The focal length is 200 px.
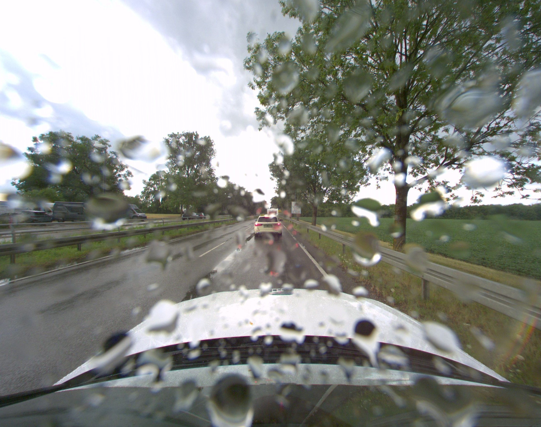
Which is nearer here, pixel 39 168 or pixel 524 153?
pixel 524 153

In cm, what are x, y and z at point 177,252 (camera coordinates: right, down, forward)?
(-397, 163, 834)

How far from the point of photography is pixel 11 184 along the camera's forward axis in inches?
727

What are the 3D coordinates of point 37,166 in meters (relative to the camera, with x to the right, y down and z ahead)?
(-23.06, -4.39, 19.71)

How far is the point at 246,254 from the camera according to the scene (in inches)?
301

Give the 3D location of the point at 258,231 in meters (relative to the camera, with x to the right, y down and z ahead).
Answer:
(-0.98, 1.15, 12.49)

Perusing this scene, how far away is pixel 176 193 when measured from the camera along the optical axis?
4822 cm

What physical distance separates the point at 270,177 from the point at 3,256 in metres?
26.6

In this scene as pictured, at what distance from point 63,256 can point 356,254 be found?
10.4 meters

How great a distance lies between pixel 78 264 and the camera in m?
6.41

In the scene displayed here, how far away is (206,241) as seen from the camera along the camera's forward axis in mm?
11282

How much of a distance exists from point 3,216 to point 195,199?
3900 cm

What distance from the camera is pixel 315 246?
9.16m

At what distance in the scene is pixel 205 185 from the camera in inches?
2606

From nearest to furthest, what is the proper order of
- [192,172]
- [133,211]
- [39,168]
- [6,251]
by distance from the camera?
[6,251], [39,168], [133,211], [192,172]

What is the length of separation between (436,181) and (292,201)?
3163 centimetres

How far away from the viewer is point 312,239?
11.3 metres

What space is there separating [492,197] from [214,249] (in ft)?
40.9

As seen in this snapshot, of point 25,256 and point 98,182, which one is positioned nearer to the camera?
point 25,256

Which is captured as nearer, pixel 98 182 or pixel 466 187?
pixel 466 187

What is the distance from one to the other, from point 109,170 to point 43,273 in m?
22.7

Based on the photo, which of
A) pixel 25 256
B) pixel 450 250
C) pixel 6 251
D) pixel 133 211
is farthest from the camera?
pixel 133 211

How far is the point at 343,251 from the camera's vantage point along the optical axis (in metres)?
7.39
